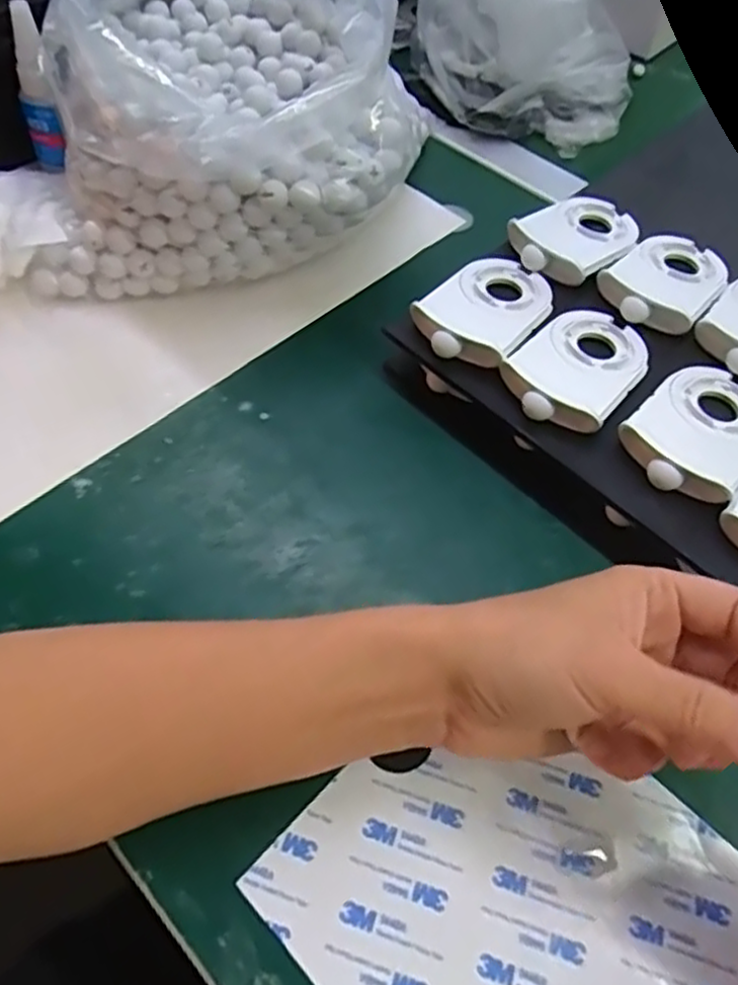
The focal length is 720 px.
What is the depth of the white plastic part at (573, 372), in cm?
37.6
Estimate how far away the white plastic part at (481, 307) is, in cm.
39.4
